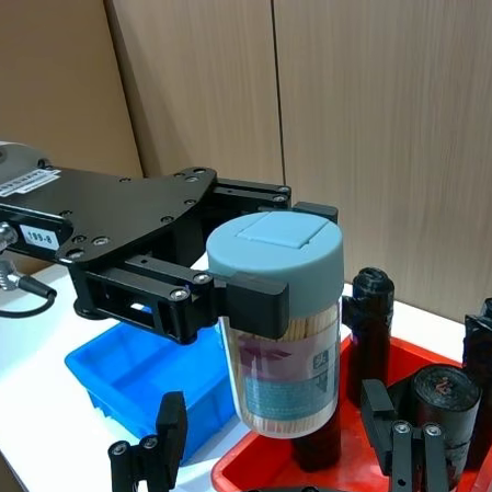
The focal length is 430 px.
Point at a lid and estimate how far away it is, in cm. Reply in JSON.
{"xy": [290, 247], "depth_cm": 14.9}
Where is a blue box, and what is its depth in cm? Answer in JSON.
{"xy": [129, 366], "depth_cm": 55.2}
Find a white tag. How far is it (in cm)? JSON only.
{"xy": [37, 178], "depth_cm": 20.4}
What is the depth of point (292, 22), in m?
0.571
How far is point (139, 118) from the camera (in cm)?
89.7
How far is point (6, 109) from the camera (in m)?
0.727
